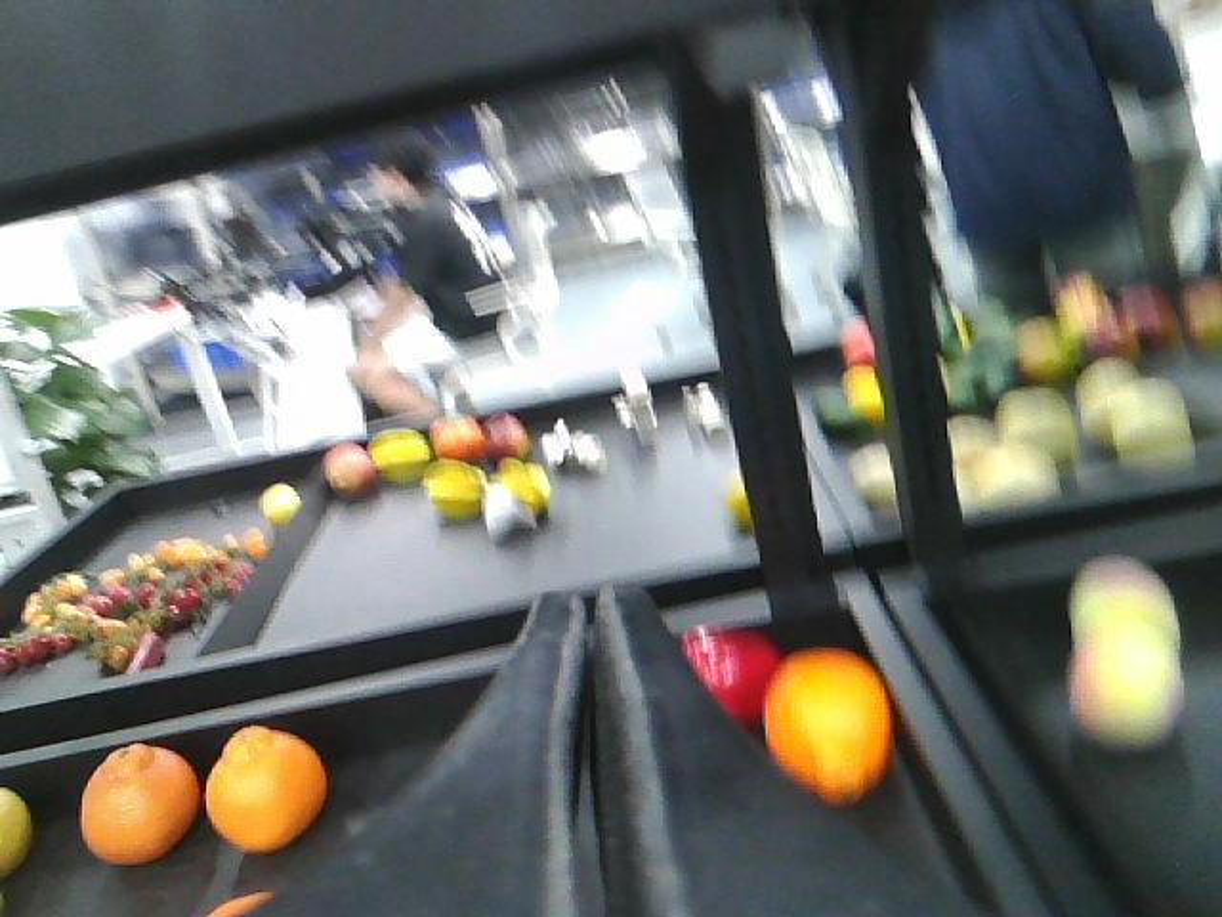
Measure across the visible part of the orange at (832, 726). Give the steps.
Actual span ≈ 9.1 cm
Edges: (764, 726), (892, 726)
Apparent span = 892 − 764 = 128 px
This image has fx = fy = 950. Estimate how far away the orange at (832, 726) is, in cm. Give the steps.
Distance = focal length × actual span / apparent span = 950 × 9.1 / 128 = 67.5 cm
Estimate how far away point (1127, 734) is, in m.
0.68
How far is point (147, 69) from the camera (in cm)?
36.4
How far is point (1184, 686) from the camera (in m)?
0.72
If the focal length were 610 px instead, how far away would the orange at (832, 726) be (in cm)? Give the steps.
Distance = focal length × actual span / apparent span = 610 × 9.1 / 128 = 43.4 cm
